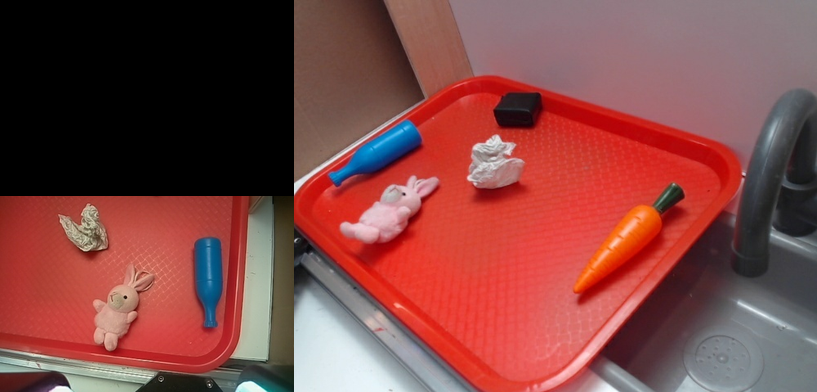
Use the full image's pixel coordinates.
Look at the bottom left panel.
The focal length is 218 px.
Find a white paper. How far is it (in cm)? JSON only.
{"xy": [85, 227], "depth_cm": 26.1}
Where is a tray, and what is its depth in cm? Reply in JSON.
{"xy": [26, 331], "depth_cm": 29.1}
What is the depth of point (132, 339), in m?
0.28
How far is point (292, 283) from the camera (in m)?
0.25
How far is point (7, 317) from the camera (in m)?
0.29
